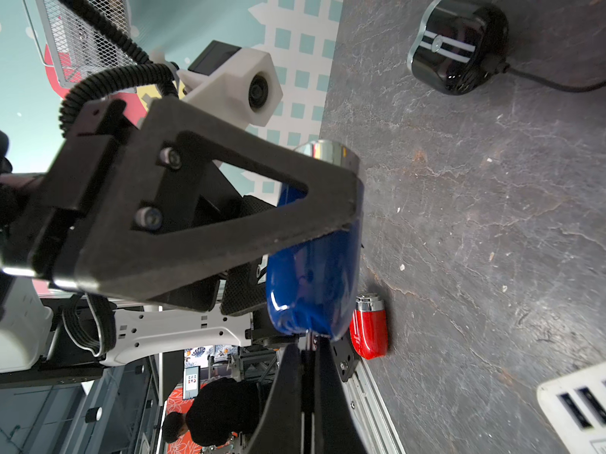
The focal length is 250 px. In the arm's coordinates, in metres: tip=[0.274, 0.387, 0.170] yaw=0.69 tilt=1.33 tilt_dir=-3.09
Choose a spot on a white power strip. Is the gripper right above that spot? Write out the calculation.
White power strip: at (593, 410)
Going straight down, the gripper lands at: (578, 333)
Gap right in the image ≈ 0.017 m
Gap up in the image ≈ -0.024 m
Image right, in the arm's axes = (cos(yaw), sin(yaw)) = (cos(0.69), sin(0.69)) = (0.771, 0.637)
Image up, in the arm's axes = (-sin(yaw), cos(yaw)) = (-0.637, 0.771)
Move = gap right · image right + gap up · image up = 0.017 · (0.771, 0.637) + (-0.024) · (-0.637, 0.771) = (0.028, -0.008) m
Target = tip + move = (0.274, 0.387) + (0.028, -0.008) = (0.302, 0.379) m
Length of the move = √(0.028² + (-0.008)²) = 0.029 m
Lined up (within 0.02 m)? 0.029 ≥ 0.02, so no
